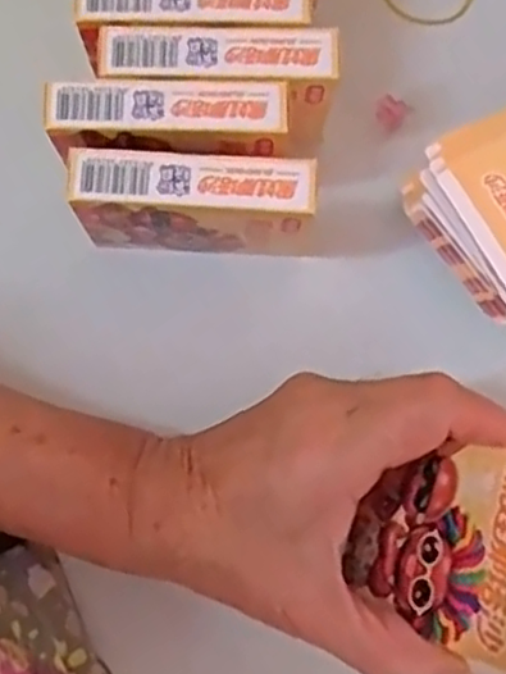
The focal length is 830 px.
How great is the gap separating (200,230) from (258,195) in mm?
32

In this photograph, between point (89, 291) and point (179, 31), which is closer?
point (179, 31)

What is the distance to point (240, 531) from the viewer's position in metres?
0.275

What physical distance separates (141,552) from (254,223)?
0.124 meters

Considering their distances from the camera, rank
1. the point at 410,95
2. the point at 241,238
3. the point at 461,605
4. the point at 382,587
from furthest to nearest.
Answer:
the point at 410,95 > the point at 241,238 > the point at 382,587 > the point at 461,605

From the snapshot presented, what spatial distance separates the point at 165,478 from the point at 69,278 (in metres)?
0.112

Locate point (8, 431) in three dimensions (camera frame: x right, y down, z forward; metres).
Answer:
(-0.086, 0.033, 0.289)

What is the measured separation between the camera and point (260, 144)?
0.999 ft

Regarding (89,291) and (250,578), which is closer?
(250,578)

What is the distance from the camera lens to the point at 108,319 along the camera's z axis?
1.170ft

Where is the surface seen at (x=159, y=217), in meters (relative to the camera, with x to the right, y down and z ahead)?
(-0.035, -0.045, 0.306)

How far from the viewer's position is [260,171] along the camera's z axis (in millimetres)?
294

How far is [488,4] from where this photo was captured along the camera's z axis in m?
0.379

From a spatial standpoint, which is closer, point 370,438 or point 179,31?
point 370,438

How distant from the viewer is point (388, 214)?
1.190ft

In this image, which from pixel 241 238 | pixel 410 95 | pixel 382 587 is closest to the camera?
pixel 382 587

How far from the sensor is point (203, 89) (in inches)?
11.78

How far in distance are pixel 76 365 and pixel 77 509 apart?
8.3 centimetres

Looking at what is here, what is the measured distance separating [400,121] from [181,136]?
116mm

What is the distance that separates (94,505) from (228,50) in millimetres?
172

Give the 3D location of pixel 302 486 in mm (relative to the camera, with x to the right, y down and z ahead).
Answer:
(16, 47, 268)

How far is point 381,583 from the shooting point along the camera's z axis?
295mm

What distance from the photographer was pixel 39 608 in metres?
0.308
